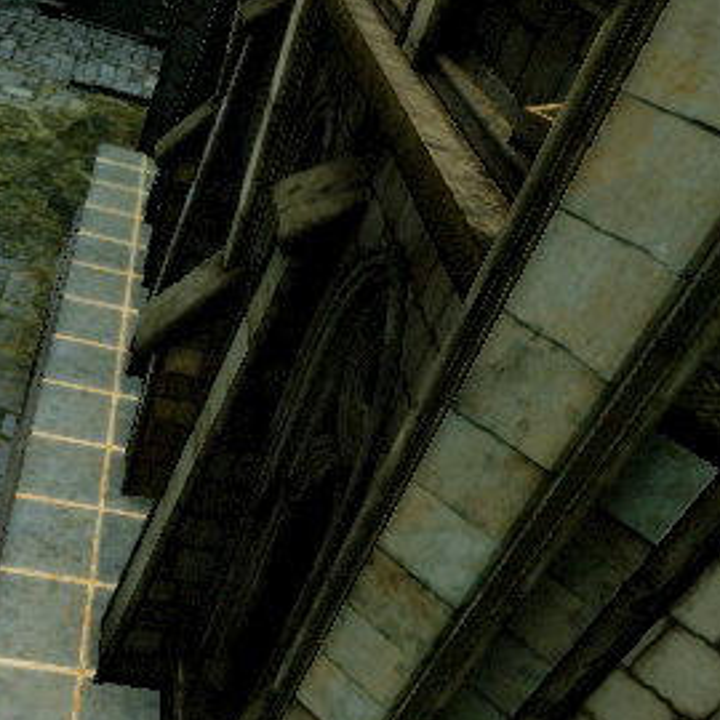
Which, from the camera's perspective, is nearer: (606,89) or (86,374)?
(606,89)

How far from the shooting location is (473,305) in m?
2.95

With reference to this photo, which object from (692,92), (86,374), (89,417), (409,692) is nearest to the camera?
(692,92)

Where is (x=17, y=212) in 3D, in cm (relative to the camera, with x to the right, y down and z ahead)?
(-604, -254, 1478)

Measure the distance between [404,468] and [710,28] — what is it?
1.61 meters

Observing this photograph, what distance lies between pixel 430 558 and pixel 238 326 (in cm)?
340

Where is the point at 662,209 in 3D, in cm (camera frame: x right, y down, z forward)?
(76, -36, 245)

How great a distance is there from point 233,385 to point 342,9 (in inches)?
97.4

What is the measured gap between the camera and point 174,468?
674 centimetres

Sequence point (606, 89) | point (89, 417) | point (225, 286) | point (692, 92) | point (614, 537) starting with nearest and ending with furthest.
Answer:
point (692, 92) < point (606, 89) < point (614, 537) < point (225, 286) < point (89, 417)

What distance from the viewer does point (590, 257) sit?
2577 mm

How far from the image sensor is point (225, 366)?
619cm

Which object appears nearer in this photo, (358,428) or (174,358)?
(358,428)

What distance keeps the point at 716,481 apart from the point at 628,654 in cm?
79

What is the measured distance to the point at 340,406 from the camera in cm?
510

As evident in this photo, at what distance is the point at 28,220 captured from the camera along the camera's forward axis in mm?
14689

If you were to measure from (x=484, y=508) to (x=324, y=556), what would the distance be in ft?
4.74

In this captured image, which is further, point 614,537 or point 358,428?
point 358,428

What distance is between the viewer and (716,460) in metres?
2.84

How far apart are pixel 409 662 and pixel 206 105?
10.9 m

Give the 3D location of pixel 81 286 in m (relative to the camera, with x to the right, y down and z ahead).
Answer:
(-4.30, -1.08, 12.89)

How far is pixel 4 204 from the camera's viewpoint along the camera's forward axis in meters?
14.9

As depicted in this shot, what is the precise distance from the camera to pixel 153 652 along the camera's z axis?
706cm
